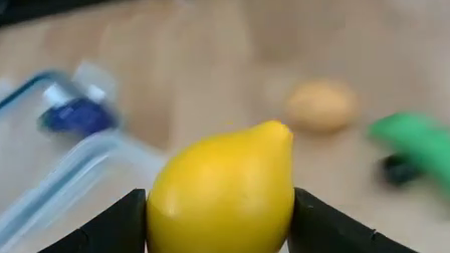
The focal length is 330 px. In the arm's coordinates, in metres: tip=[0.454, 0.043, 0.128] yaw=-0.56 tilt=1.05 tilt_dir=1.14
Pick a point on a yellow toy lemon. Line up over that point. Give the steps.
Yellow toy lemon: pixel (220, 209)
Spot straight below the gripper: (217, 204)
Offset right in the image ~ 0.003 m
Offset up in the image ~ -0.014 m
Image right, in the arm's axes = (cos(yaw), sin(yaw)) = (cos(-0.56), sin(-0.56)) = (0.847, -0.531)
Image up, in the arm's axes = (-sin(yaw), cos(yaw)) = (0.531, 0.847)
Move = offset right * image right + offset up * image up = 0.003 * (0.847, -0.531) + (-0.014) * (0.531, 0.847) = (-0.005, -0.013) m
New position = tip + move = (0.454, 0.043) + (-0.005, -0.013) = (0.449, 0.030) m
Distance to move = sqrt((-0.005)**2 + (-0.013)**2) = 0.014 m
Lined up before moving (within 0.02 m)? 0.014 < 0.02, so yes
